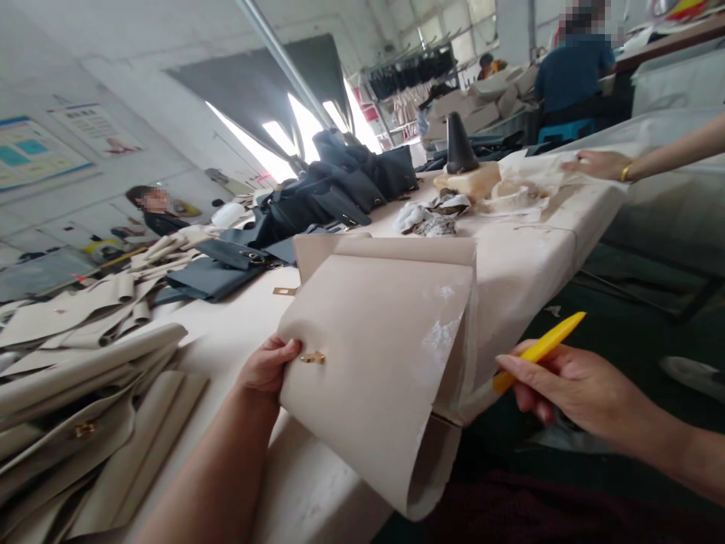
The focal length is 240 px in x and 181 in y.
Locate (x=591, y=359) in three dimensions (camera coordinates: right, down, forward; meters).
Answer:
(0.170, 0.087, 0.155)

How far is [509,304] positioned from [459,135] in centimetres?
45.9

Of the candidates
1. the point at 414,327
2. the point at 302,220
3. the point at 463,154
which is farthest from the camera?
the point at 302,220

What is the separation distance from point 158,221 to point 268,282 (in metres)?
2.298

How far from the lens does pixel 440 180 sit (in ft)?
1.797

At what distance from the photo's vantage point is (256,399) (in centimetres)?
28.6

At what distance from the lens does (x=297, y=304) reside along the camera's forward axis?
29.7 cm

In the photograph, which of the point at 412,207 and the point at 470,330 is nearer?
the point at 470,330

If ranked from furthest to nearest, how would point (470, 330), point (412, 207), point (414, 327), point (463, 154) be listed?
point (412, 207) > point (463, 154) > point (470, 330) > point (414, 327)

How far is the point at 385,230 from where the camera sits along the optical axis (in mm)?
693

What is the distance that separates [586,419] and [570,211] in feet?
1.470

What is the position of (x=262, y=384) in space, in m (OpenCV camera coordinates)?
(-0.110, 0.169, 0.287)

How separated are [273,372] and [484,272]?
1.109 ft

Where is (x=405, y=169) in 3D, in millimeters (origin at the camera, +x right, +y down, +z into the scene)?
(157, -492, 862)

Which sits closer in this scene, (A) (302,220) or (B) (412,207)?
(B) (412,207)

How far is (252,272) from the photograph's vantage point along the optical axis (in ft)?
2.573

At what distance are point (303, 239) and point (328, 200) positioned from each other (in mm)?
338

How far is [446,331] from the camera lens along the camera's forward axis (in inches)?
7.84

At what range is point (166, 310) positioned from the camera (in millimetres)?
892

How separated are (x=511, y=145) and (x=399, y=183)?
27.15 inches

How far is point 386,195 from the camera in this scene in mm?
933

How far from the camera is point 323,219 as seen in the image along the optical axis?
3.340ft

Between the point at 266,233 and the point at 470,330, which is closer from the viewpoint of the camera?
the point at 470,330
